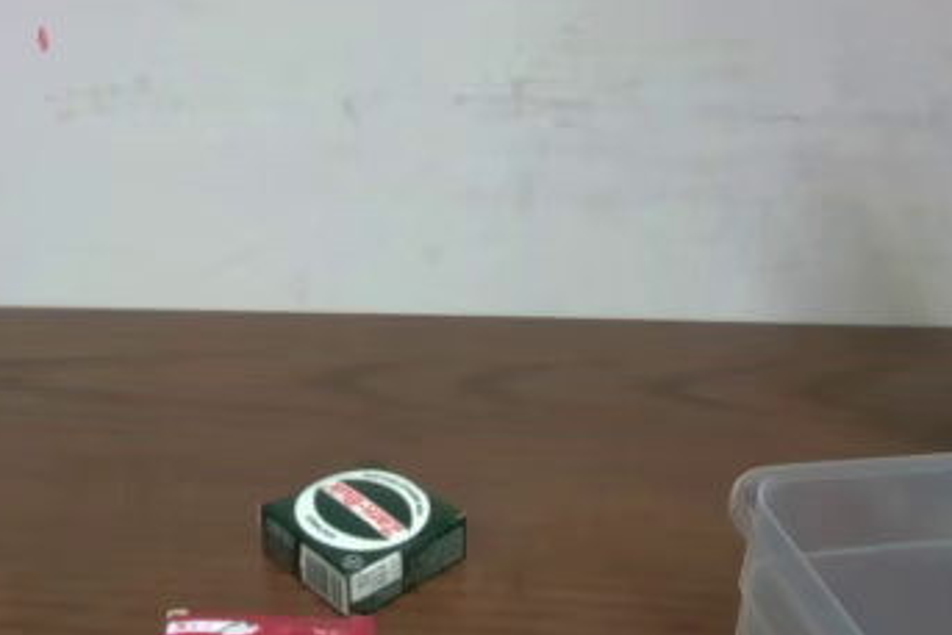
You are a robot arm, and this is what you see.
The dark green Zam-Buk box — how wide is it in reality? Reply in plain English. About 7.0 centimetres.
